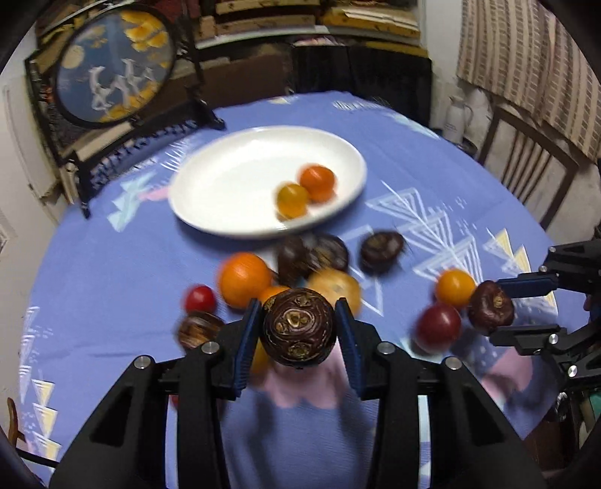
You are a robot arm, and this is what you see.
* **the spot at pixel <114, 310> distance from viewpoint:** 18.7 cm
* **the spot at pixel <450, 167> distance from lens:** 31.2 cm
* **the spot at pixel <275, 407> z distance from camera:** 13.3 cm
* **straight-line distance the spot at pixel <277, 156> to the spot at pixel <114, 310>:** 31.4 cm
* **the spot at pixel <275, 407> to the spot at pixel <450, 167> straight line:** 41.1 cm
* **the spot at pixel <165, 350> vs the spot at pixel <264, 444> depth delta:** 4.9 cm
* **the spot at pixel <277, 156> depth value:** 34.5 cm
